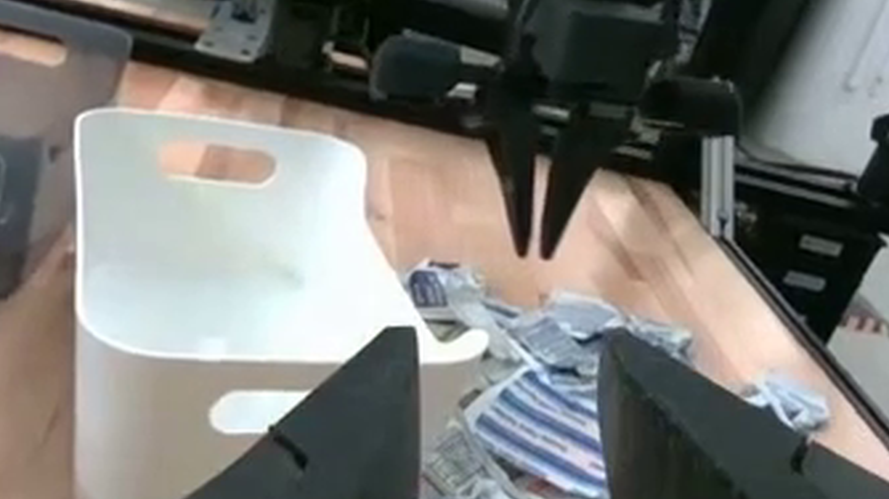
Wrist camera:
* **the white dish at x=224, y=301 L/R:** left
* **TCP to the white dish at x=224, y=301 along tool axis (centimeters):** 29.2
